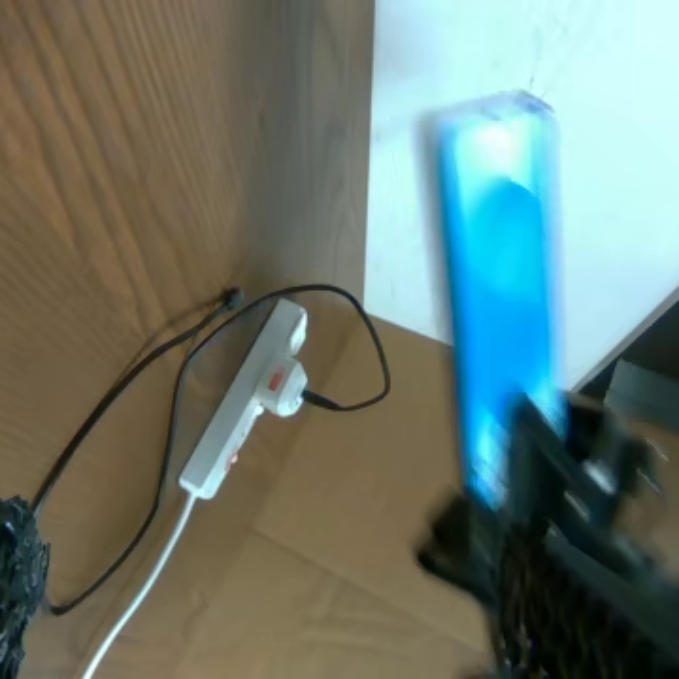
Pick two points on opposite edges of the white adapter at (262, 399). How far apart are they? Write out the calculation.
Physical size ~ 19.5 cm
Opposite edges: (208, 498), (306, 322)
Size in pixels = sqrt((306 - 208)**2 + (498 - 322)**2) = 201 px
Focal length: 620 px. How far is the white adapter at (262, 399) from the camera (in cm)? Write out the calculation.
Depth = focal length * physical size / size in pixels = 620 * 19.5 / 201 = 60.1 cm
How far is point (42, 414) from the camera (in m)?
0.323
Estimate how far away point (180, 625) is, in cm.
81.1
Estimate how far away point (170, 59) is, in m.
0.292
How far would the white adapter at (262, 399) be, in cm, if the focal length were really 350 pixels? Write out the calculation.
Depth = focal length * physical size / size in pixels = 350 * 19.5 / 201 = 34.0 cm
